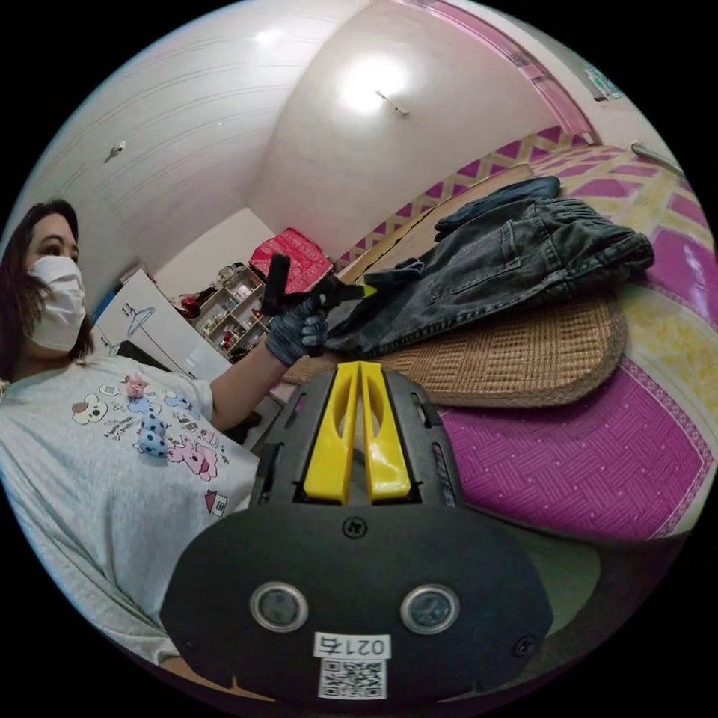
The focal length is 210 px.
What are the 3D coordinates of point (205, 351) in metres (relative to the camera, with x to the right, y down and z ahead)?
(-1.871, -0.163, 2.132)

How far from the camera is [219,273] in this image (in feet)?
8.203

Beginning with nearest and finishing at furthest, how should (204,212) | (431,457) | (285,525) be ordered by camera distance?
1. (285,525)
2. (431,457)
3. (204,212)

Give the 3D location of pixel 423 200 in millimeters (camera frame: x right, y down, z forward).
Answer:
(584, -1513, 1535)

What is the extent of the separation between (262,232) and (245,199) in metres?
0.725

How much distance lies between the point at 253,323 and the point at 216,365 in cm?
82.6

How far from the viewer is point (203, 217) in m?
2.231

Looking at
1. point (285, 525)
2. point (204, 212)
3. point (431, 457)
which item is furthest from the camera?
point (204, 212)

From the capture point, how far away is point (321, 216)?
2.264m

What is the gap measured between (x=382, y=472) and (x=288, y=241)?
10.929 ft

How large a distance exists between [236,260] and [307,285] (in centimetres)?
129.3

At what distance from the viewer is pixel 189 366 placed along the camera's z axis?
2.017 metres

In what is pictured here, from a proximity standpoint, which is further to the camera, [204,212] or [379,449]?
[204,212]

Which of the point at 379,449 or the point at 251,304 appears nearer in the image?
the point at 379,449

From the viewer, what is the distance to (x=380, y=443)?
0.239ft

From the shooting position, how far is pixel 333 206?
2.075 m

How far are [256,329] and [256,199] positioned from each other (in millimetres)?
2100

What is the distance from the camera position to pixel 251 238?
2742 millimetres

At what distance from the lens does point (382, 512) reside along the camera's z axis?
0.156ft

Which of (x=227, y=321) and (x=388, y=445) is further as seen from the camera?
(x=227, y=321)

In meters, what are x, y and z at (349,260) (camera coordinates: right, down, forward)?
(-0.146, -1.422, 2.675)

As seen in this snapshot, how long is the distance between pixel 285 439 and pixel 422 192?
2.199 m

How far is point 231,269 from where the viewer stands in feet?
8.225
